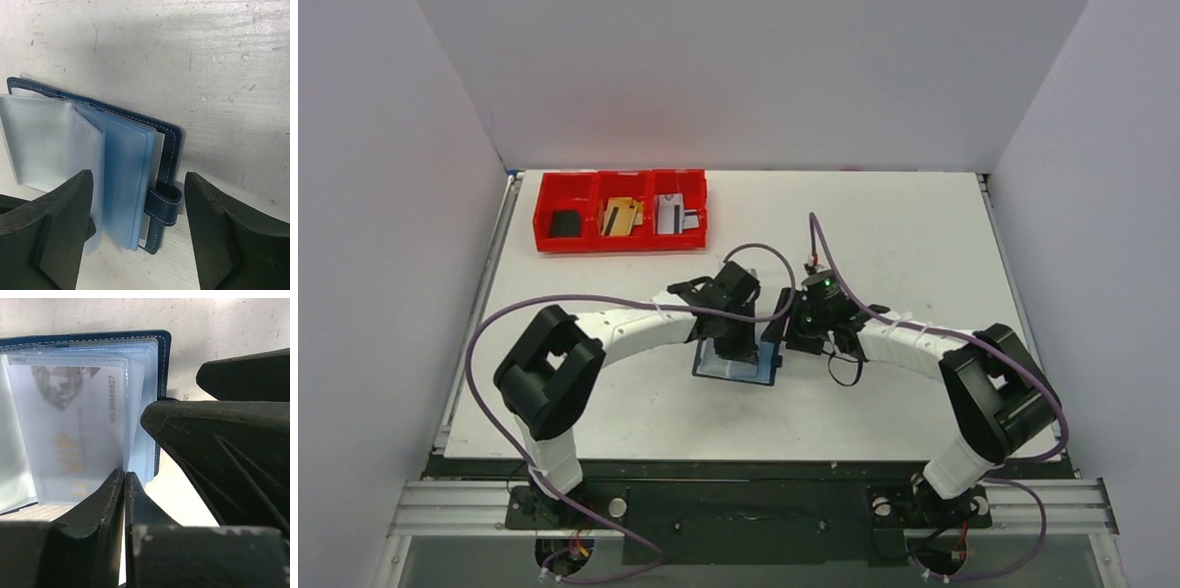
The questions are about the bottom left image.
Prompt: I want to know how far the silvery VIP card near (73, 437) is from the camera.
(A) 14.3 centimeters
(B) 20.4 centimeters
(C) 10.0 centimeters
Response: (A)

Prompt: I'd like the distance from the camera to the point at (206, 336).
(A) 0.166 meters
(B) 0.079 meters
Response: (A)

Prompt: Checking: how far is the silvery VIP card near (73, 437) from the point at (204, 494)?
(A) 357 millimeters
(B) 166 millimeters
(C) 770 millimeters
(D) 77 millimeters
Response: (D)

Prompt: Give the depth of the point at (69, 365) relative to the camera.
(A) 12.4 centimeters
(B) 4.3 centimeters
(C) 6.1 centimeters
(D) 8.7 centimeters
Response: (A)

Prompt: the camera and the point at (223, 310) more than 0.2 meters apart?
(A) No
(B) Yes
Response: (A)

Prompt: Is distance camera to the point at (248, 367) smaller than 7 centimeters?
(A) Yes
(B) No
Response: (B)

